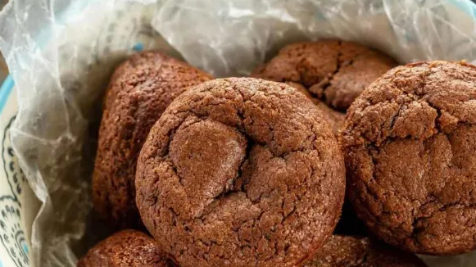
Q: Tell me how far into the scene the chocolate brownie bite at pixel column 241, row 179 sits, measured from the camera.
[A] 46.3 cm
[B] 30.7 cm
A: B
